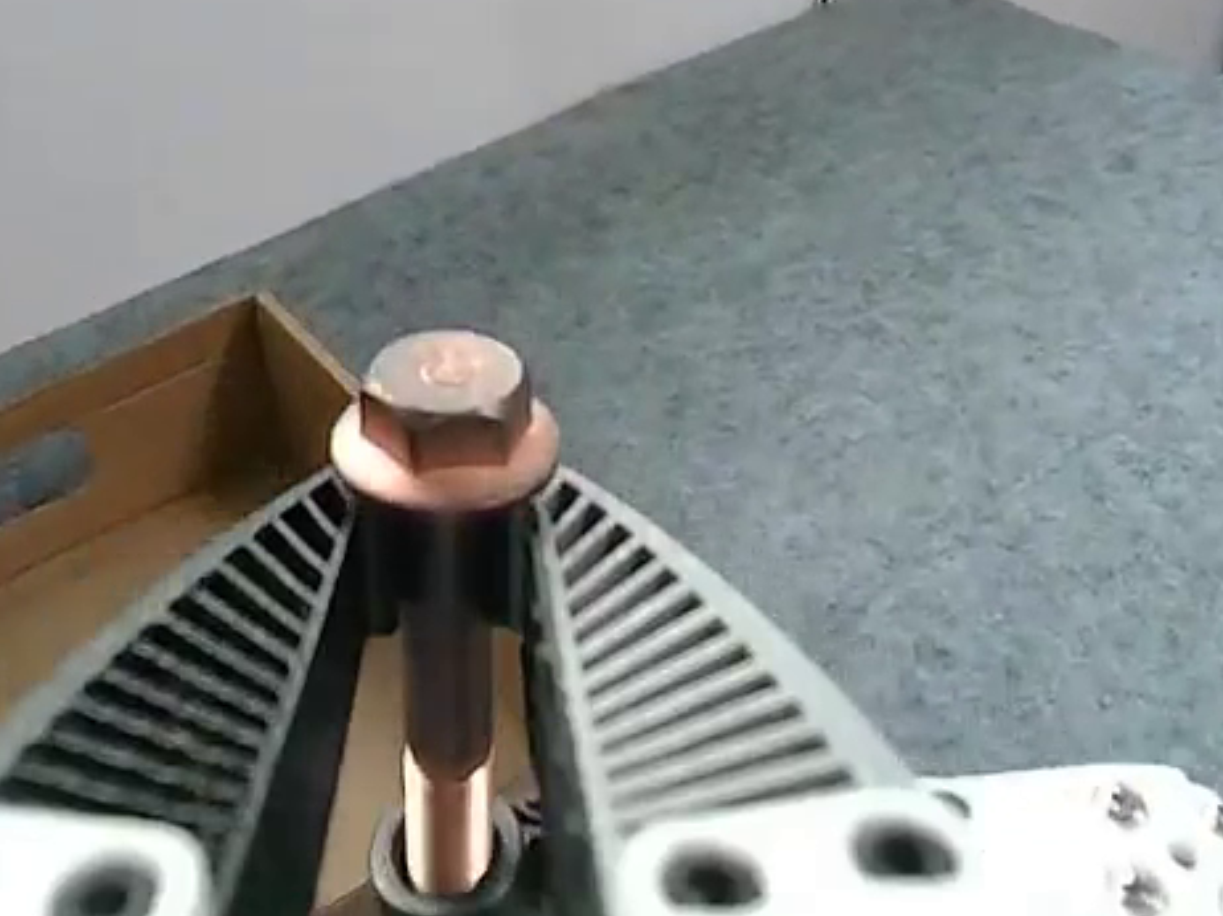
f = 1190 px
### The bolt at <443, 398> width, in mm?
17mm.

